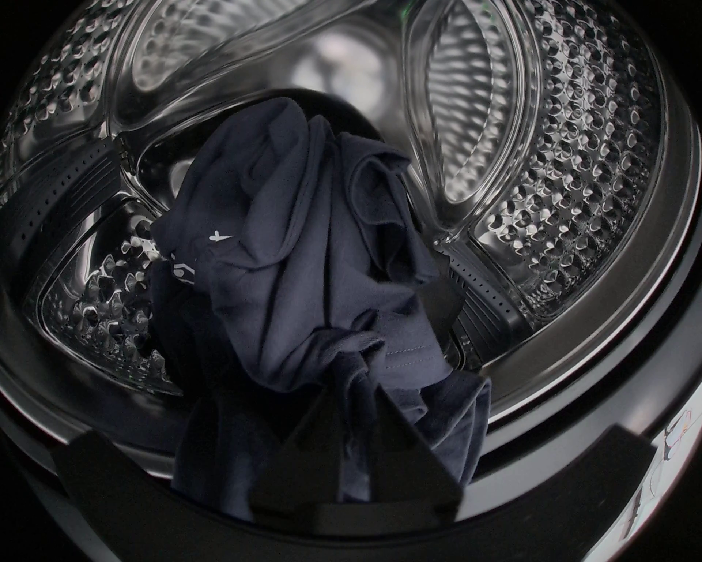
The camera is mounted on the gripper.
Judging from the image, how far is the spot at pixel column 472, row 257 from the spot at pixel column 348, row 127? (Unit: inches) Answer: 8.2 inches
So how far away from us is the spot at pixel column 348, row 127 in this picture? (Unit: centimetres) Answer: 13.6 centimetres
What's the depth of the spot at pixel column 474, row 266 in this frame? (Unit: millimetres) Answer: 196 millimetres
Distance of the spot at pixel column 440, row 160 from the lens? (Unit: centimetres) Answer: 18.2 centimetres
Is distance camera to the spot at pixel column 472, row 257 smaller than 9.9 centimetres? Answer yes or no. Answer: No
